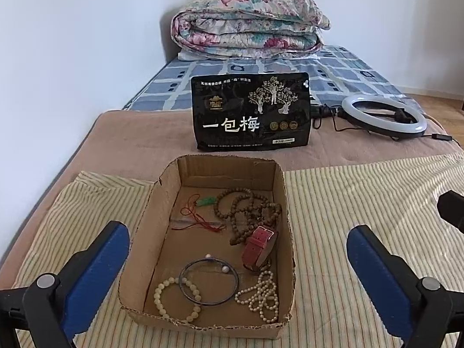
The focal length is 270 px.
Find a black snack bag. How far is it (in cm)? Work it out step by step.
Pixel: (240, 111)
Endpoints: (193, 114), (309, 110)
Size in the image = sqrt((309 - 193)**2 + (114 - 110)**2) = 116 px
True size ~ 23.2 cm
Depth = focal length * true size / size in the image = 270 * 23.2 / 116 = 54.0 cm
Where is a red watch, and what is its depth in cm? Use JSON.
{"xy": [259, 245], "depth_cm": 28.3}
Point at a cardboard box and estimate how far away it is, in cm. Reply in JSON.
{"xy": [160, 251], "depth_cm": 33.6}
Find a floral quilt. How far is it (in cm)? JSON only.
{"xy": [245, 23], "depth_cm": 114.0}
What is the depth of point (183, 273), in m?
0.304
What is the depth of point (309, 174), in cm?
46.9
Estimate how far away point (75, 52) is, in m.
0.530
